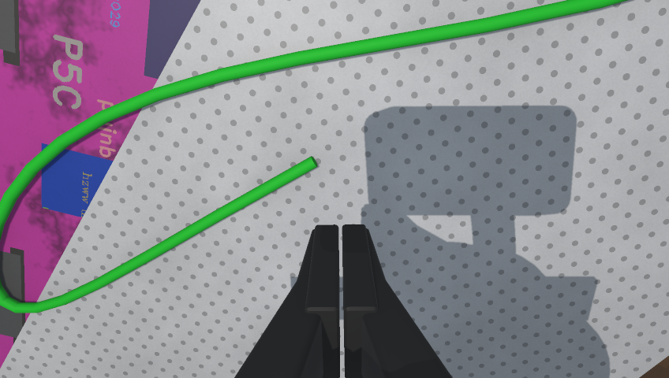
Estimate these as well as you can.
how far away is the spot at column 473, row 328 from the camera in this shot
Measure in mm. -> Maybe 202 mm.
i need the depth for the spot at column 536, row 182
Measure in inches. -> Roughly 6.9 in from the viewpoint.
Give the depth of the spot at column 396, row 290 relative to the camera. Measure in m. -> 0.197 m from the camera.
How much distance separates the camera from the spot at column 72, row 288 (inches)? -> The depth is 8.1 in.
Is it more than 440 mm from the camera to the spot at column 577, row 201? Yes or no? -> No.
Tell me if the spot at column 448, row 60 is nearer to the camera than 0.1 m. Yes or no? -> No.
